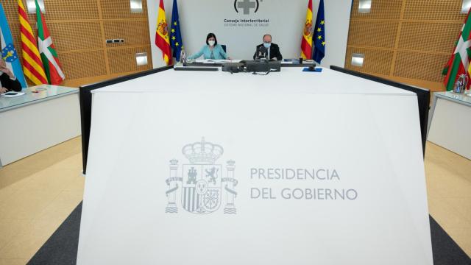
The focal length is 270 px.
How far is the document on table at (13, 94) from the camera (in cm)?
339.0
